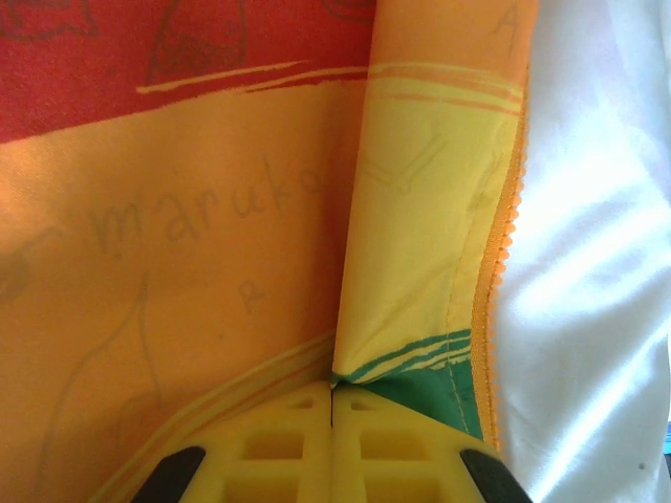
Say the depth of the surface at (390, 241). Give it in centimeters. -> I'd estimate 10 centimeters.
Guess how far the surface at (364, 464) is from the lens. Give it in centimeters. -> 6 centimeters from the camera.
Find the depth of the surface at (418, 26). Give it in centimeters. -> It's about 9 centimeters away.
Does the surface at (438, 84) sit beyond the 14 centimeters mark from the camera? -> No.
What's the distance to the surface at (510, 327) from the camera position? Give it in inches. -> About 6 inches from the camera.
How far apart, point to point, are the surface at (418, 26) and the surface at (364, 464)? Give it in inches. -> They're about 4 inches apart.
